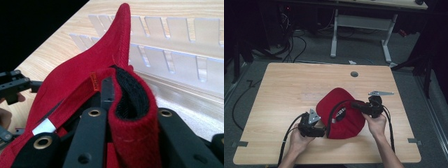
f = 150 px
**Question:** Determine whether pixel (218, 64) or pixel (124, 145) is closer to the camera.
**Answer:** pixel (124, 145)

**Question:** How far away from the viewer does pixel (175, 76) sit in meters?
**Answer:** 0.216 m

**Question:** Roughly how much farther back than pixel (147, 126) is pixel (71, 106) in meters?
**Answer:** 0.065 m

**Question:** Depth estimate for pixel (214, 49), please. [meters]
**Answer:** 0.224 m

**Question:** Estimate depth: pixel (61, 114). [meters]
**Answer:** 0.121 m

